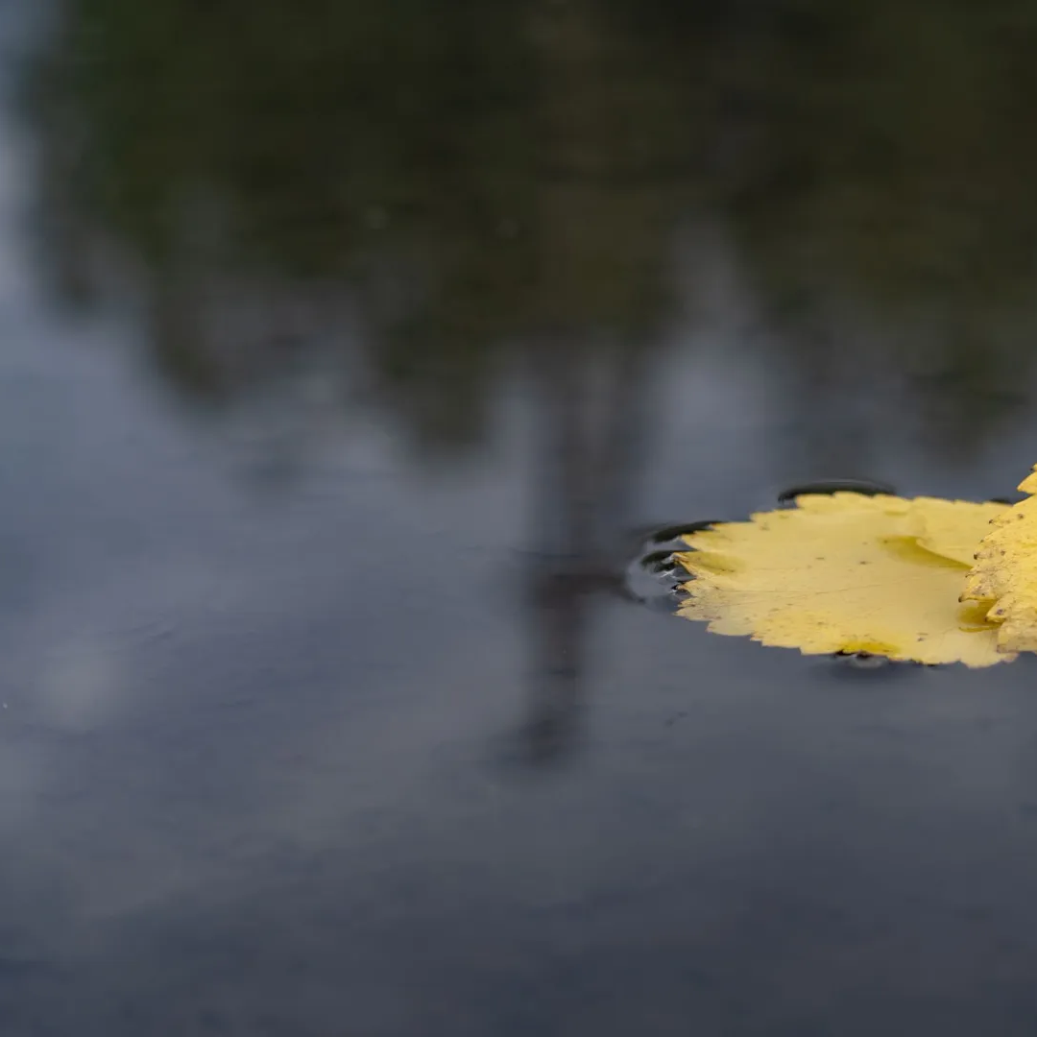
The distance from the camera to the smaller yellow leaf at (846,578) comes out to 26.5 centimetres.
